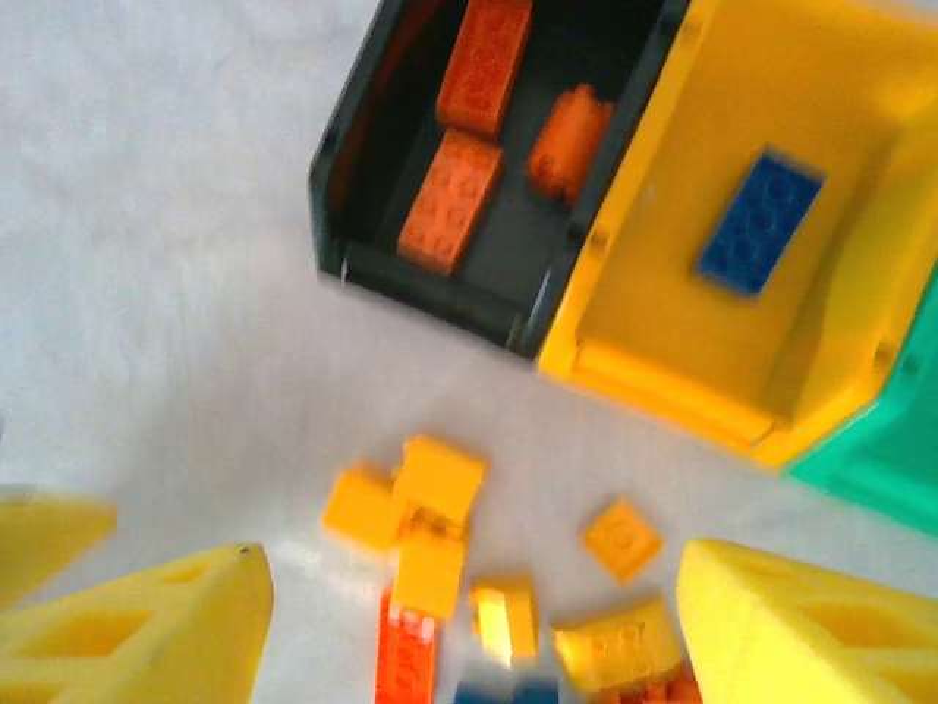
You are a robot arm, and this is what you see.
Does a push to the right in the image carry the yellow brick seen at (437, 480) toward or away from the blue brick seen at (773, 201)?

toward

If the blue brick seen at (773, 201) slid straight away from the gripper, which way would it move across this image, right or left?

right

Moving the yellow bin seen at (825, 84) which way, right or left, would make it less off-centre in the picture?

left

